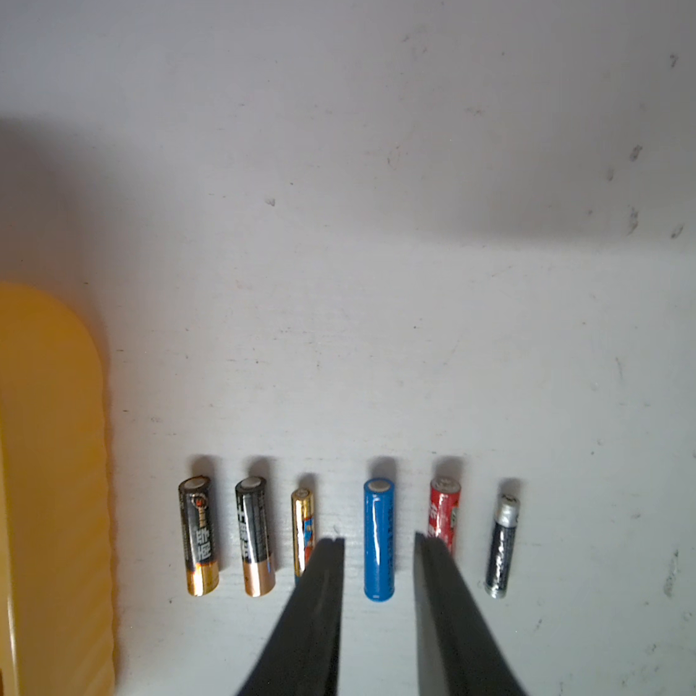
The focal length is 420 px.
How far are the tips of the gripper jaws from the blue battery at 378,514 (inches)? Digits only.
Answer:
3
